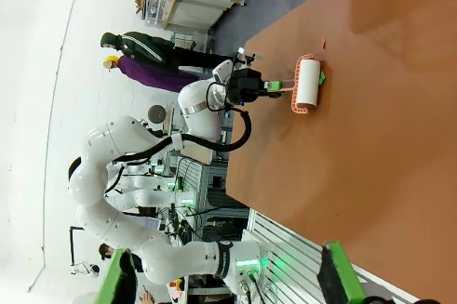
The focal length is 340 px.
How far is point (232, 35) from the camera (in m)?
4.213
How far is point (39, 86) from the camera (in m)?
3.907
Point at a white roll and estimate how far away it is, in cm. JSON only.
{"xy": [309, 74], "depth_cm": 73.2}
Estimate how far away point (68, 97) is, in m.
4.053
